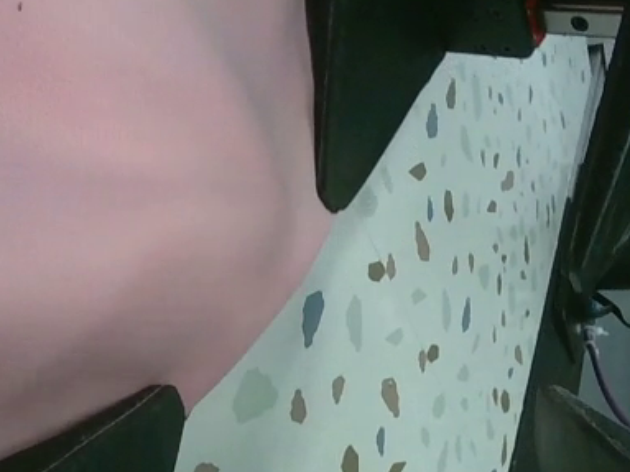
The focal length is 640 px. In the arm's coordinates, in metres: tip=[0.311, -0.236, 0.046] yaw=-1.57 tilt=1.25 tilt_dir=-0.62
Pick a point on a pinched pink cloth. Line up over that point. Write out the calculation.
Pinched pink cloth: pixel (88, 212)
Spot straight below the gripper: (211, 387)
Gap right in the picture ≈ -0.040 m
Gap up in the picture ≈ 0.041 m
Picture right, in the arm's axes = (cos(yaw), sin(yaw)) = (cos(-1.57), sin(-1.57)) = (0.001, -1.000)
Picture up, in the arm's axes = (-sin(yaw), cos(yaw)) = (1.000, 0.001)
Move = gap right · picture right + gap up · picture up = -0.040 · (0.001, -1.000) + 0.041 · (1.000, 0.001) = (0.041, 0.040) m
Goal = tip + move = (0.311, -0.236) + (0.041, 0.040) = (0.352, -0.196) m
Distance to move = √(0.041² + 0.040²) = 0.057 m
Lined up already (within 0.02 m)? 0.057 ≥ 0.02, so no
